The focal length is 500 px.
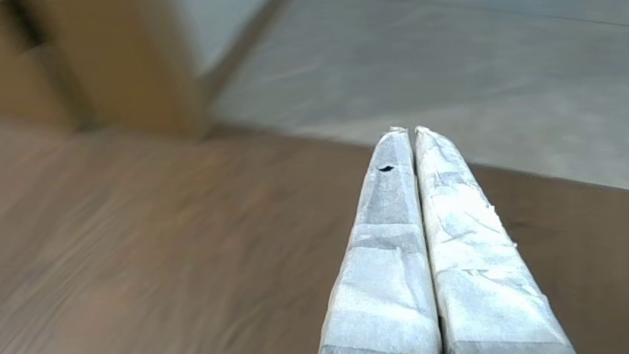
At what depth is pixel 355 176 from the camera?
981mm

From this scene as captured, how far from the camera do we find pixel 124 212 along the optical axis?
101.2 cm

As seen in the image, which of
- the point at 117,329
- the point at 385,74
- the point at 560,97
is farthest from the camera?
the point at 385,74

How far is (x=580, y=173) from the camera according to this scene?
95.0 centimetres

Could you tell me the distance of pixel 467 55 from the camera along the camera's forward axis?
124.6 centimetres

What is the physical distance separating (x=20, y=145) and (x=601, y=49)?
142.0 centimetres

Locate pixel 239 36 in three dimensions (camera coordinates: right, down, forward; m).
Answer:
(-0.188, -0.356, 1.286)

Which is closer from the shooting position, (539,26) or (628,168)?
(628,168)

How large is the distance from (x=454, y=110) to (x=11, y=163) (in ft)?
3.20

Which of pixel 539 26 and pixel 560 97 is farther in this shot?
pixel 539 26

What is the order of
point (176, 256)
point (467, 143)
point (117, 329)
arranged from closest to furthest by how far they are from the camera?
point (117, 329), point (176, 256), point (467, 143)

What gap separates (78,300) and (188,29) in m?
0.57

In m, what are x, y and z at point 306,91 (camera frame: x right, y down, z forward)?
(-0.017, -0.205, 1.210)

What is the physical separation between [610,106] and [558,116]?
130 mm

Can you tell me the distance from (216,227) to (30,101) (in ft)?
1.70

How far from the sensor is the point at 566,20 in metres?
1.31

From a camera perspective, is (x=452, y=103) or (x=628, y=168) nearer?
(x=628, y=168)

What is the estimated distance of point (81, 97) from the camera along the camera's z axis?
1.14 m

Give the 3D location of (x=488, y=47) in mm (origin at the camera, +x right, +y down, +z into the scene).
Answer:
(458, -339, 1258)

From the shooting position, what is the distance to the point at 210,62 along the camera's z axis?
1186mm

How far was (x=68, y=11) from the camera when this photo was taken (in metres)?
0.95

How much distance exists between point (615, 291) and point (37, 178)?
44.76 inches

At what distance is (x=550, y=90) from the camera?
1.12 metres
